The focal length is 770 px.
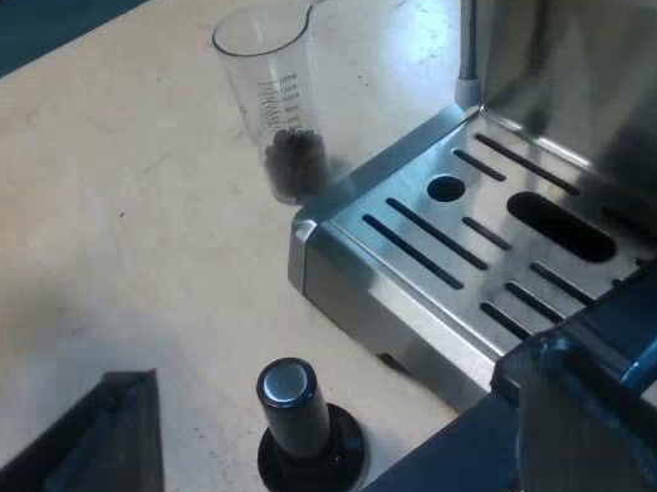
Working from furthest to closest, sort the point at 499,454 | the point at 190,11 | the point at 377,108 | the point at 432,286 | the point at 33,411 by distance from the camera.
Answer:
1. the point at 190,11
2. the point at 377,108
3. the point at 33,411
4. the point at 432,286
5. the point at 499,454

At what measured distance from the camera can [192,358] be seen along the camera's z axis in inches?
16.01

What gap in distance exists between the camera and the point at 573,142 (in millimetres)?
380

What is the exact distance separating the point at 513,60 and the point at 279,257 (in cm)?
16.8

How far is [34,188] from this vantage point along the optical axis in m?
0.523

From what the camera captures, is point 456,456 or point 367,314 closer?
point 456,456

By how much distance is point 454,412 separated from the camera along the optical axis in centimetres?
36.1

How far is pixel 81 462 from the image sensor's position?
86mm

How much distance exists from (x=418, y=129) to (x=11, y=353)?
257 millimetres

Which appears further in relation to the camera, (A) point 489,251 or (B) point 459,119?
(B) point 459,119

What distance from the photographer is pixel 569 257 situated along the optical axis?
341 millimetres

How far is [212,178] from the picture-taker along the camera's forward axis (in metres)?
0.501

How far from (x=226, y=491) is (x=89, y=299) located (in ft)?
0.508

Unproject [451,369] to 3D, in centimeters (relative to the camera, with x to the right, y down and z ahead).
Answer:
(5.3, 5.3, 32.9)

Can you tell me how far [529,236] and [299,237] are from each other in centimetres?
11.2

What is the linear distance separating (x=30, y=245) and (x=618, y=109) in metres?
0.352

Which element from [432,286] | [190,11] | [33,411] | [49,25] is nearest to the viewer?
[432,286]

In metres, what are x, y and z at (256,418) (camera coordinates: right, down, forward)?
(-0.035, 0.085, 0.376)

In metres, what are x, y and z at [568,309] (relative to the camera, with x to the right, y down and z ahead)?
(0.100, 0.027, 0.323)

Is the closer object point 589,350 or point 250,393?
point 589,350

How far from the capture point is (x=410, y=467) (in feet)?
0.589

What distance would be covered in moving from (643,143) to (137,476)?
305mm

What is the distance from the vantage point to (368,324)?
369mm
